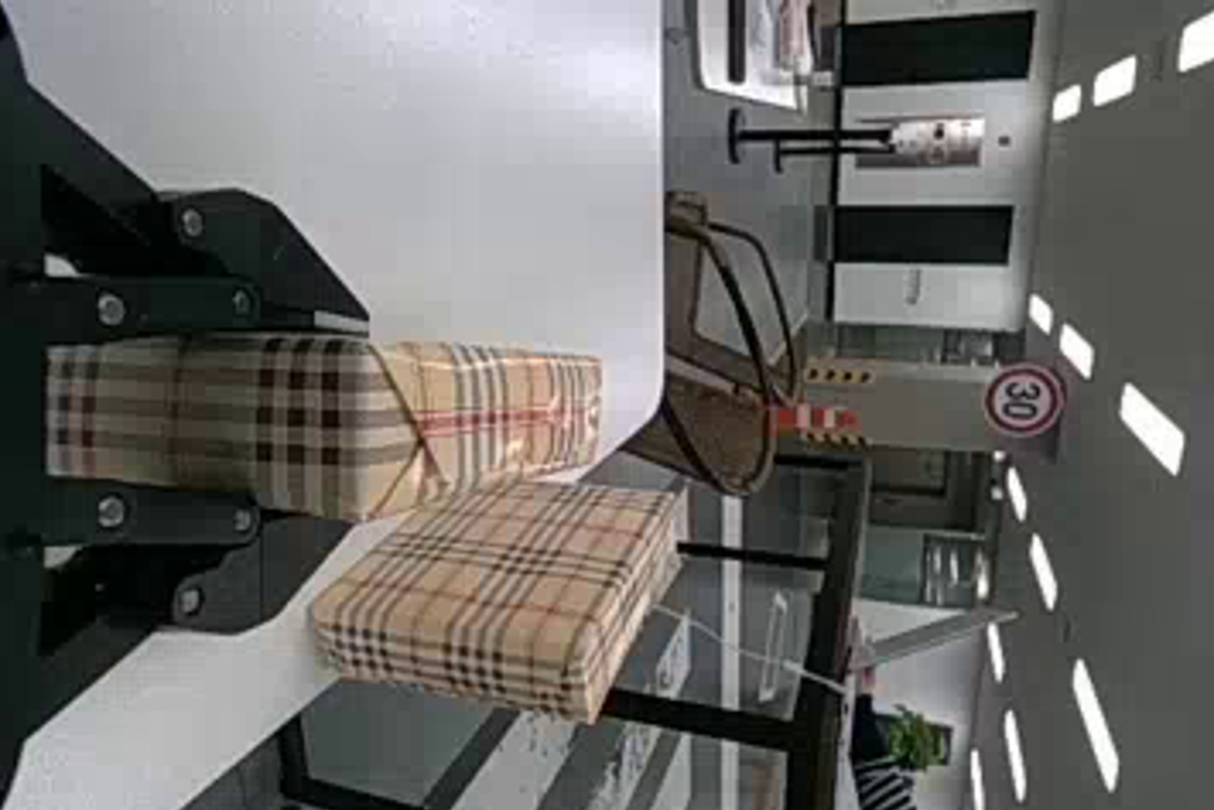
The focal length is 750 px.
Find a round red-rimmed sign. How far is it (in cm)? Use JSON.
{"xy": [1027, 387], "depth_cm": 455.0}
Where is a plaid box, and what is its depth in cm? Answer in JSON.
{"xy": [487, 610], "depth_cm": 24.1}
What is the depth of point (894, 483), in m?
10.999
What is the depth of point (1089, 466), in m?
6.241
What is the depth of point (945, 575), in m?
10.021
